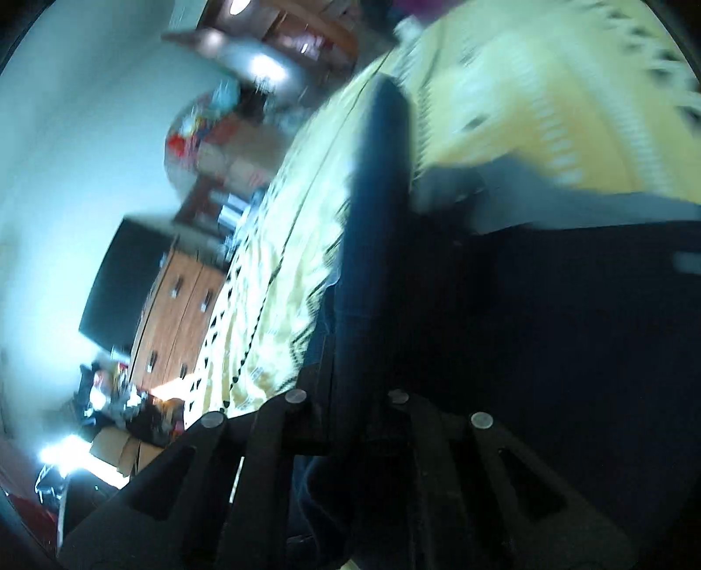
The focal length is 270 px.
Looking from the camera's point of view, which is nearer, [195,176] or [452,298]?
[452,298]

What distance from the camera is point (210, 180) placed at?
5.510ft

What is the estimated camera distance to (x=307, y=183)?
0.63 metres

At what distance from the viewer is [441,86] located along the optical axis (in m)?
0.33

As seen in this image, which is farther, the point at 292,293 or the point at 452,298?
the point at 292,293

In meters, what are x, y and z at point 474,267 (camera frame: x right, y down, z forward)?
(0.078, -0.008, 0.149)

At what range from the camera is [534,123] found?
0.586 feet

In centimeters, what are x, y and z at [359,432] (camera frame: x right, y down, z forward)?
(0.4, 4.4, 6.9)

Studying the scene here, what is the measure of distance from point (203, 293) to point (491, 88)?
1.50 m

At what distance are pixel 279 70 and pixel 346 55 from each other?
2.495 feet

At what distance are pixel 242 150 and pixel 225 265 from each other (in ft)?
2.46

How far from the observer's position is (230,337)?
0.59 meters

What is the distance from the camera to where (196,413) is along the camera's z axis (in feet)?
1.88

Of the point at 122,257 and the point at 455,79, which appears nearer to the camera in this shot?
the point at 455,79

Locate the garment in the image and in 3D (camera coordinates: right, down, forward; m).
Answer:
(548, 329), at (0.100, 0.024, 0.104)

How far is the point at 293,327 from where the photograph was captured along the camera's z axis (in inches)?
14.76

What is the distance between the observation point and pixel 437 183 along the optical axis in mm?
241

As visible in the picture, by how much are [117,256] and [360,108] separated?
1642mm
